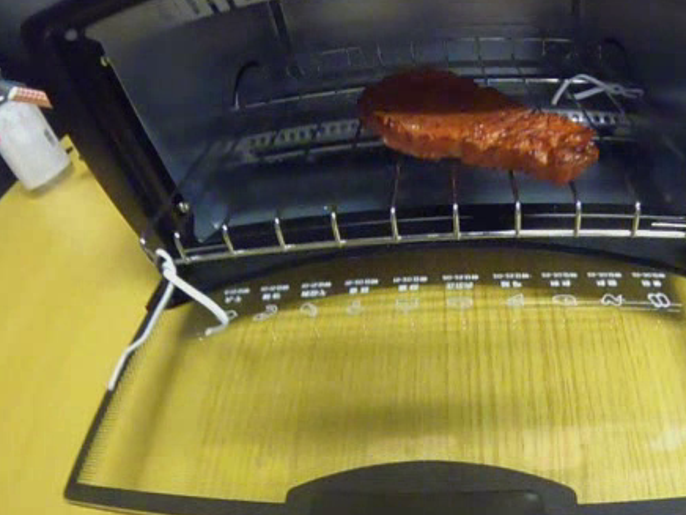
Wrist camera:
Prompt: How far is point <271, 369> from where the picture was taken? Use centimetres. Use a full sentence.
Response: Seen from the camera, point <271, 369> lies at a depth of 22.6 centimetres.

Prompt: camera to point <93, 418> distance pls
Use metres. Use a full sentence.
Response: In camera coordinates, point <93, 418> has a depth of 0.229 metres.

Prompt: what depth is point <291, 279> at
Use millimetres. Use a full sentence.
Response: Along the camera's viewing axis, point <291, 279> is 266 millimetres out.

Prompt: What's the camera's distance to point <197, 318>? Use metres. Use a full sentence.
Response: The camera is separated from point <197, 318> by 0.262 metres.

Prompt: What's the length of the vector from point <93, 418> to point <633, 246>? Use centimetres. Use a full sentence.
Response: Going straight from point <93, 418> to point <633, 246> covers 27.6 centimetres.

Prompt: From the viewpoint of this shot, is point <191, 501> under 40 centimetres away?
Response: yes

